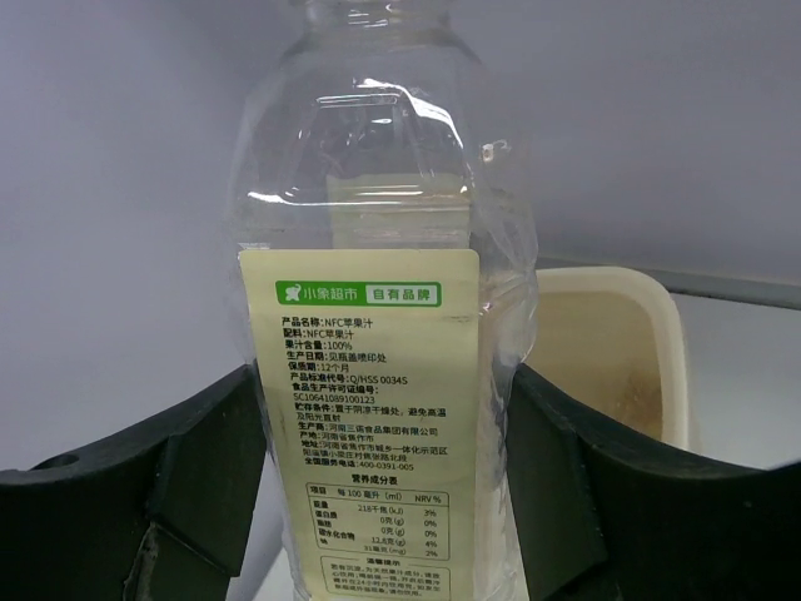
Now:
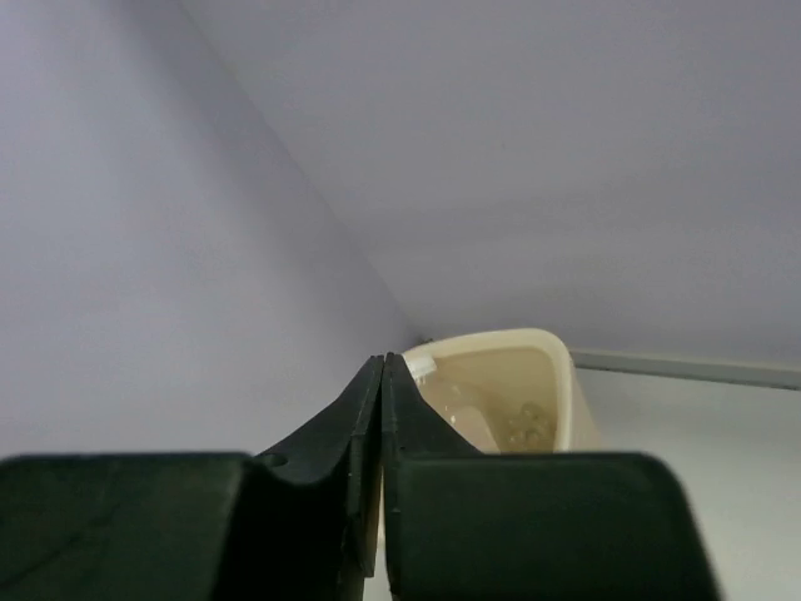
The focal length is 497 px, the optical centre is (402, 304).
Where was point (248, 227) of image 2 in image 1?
[249, 104]
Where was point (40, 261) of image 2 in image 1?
out of view
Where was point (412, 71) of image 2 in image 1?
out of view
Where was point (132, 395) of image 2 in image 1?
[121, 322]
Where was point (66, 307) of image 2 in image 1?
[18, 219]
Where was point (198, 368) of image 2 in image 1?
[199, 287]
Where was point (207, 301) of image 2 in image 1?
[203, 204]
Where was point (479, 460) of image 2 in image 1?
on the gripper
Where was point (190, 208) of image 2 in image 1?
[169, 80]
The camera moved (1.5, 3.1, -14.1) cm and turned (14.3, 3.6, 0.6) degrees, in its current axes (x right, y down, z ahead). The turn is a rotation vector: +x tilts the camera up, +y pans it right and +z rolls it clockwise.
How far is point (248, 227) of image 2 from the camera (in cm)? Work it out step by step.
Match in image 1: (249, 104)
Lens distortion: small
Corrected for the turn = (249, 104) rotated by (-14.3, -3.6, -0.6) degrees = (224, 237)
Shift in x = 224 - 248 = -24 px
Pixels from centre = 224 - 402 = -178 px
Depth = (focal length · move right - pixels from centre · move ahead) / shift = (497 · 1.5 - (-178) · (-14.1)) / (-24) = (745.5 - 2509.8) / (-24) = -1764.3 / (-24) = 73.5 cm
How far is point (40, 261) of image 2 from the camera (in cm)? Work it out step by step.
Match in image 1: out of view, so can't triangulate
Depth by eye ≈ 53.6 cm
